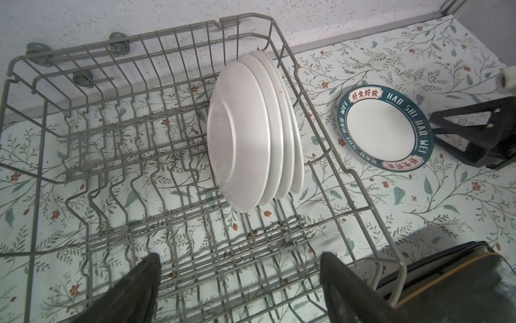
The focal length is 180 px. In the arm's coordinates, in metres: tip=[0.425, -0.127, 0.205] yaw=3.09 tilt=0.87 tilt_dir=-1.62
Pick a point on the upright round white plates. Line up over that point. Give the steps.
Upright round white plates: at (240, 134)
Going straight down, the gripper lands at: (240, 250)
Gap right in the picture: about -0.002 m
Gap up in the picture: about 0.110 m
Picture right, in the arm's axes = (cos(yaw), sin(yaw)) = (cos(3.09), sin(3.09)) = (-0.999, 0.052)
Picture up, in the arm's axes = (-sin(yaw), cos(yaw)) = (-0.052, -0.999)
Move = gap right * picture right + gap up * picture up = -0.002 * (-0.999, 0.052) + 0.110 * (-0.052, -0.999) = (-0.004, -0.110) m
Goal = tip + move = (0.425, -0.127) + (-0.004, -0.110) = (0.421, -0.237) m
Distance to move = sqrt((-0.004)^2 + (-0.110)^2) = 0.110 m
Lined up already (within 0.02 m)? 0.110 >= 0.02, so no
